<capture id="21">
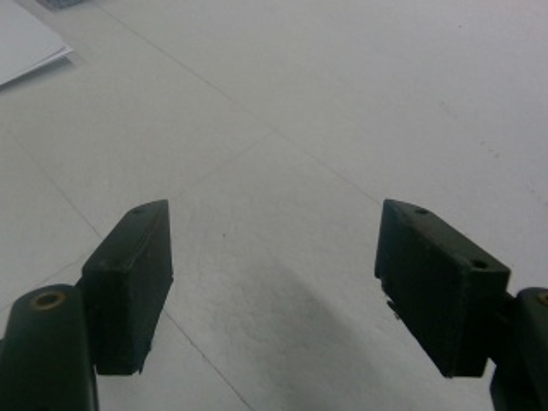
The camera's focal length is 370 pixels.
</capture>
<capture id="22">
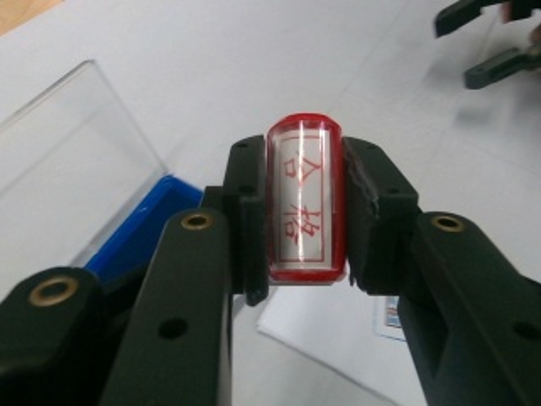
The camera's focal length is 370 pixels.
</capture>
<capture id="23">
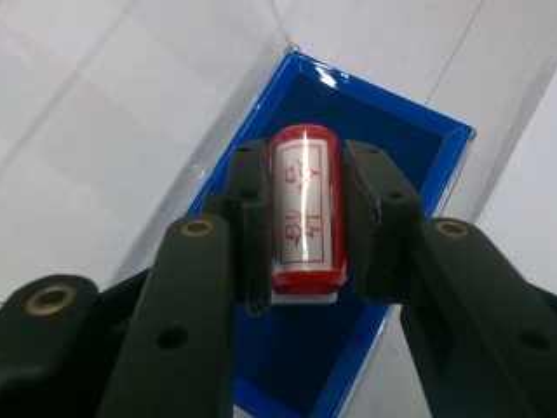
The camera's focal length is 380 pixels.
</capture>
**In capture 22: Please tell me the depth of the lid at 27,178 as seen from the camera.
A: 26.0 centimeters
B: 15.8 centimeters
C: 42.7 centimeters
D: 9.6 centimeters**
A

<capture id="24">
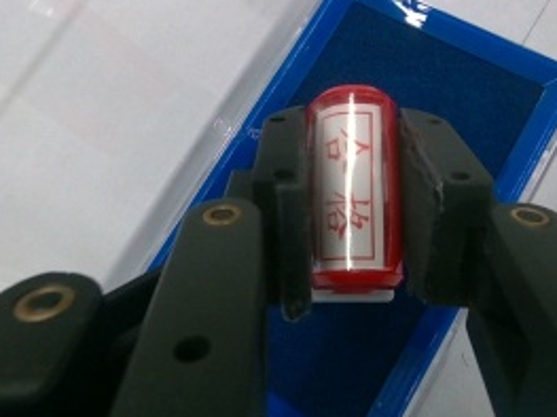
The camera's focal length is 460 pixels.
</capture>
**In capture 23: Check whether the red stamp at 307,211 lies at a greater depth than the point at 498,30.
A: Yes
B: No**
B

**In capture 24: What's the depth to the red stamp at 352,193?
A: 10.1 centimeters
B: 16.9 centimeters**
A

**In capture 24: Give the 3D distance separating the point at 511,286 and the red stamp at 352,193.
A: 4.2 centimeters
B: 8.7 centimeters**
A

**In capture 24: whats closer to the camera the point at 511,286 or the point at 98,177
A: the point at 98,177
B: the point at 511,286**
B

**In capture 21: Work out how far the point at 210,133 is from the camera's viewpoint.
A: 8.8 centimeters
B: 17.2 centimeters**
B

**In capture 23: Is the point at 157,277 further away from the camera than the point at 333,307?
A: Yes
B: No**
B

